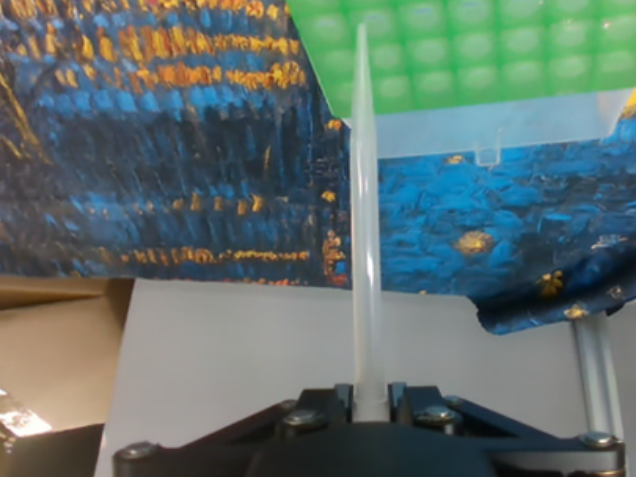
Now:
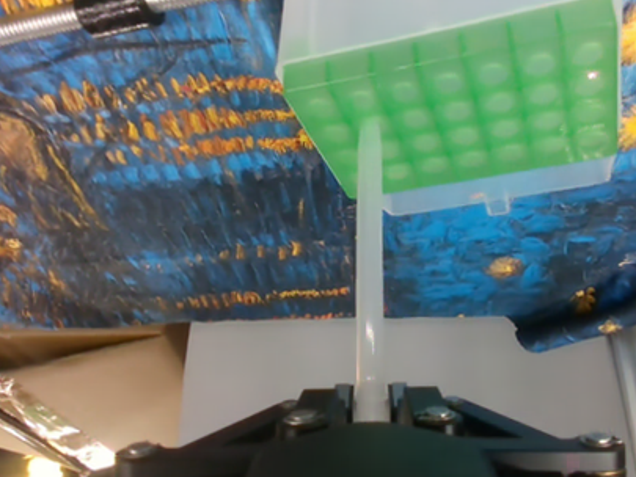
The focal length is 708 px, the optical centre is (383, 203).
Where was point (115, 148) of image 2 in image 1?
[66, 66]
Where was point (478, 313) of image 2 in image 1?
[440, 290]
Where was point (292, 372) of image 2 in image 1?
[241, 340]
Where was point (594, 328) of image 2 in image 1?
[559, 312]
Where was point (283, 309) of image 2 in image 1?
[236, 271]
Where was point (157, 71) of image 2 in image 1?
out of view
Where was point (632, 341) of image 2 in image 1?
[596, 329]
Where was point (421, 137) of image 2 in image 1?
[426, 43]
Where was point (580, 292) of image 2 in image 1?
[547, 275]
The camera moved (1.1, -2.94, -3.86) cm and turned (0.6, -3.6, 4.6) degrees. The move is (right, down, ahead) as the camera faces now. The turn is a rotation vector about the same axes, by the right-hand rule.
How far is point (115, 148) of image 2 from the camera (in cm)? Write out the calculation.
Same point in image 1: (66, 66)
Lens distortion: small
Without the rotation = (66, 66) rotated by (-0.6, 3.6, -4.6) degrees = (109, 100)
Shift in y = 100 - 148 = -48 px
Pixels from centre = 100 - 203 = -103 px
Depth = (focal length · move down - pixels from centre · move ahead) / shift = (708 · (-2.94) - (-103) · (-3.86)) / (-48) = (-2081.52 - 397.58) / (-48) = -2479.1 / (-48) = 51.6 cm
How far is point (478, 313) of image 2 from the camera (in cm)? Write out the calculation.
Same point in image 1: (440, 290)
Lens distortion: small
Without the rotation = (440, 290) rotated by (-0.6, 3.6, -4.6) degrees = (492, 292)
Shift in y = 292 - 313 = -21 px
Pixels from centre = 292 - 203 = 89 px
Depth = (focal length · move down - pixels from centre · move ahead) / shift = (708 · (-2.94) - 89 · (-3.86)) / (-21) = (-2081.52 - (-343.54)) / (-21) = -1737.98 / (-21) = 82.8 cm
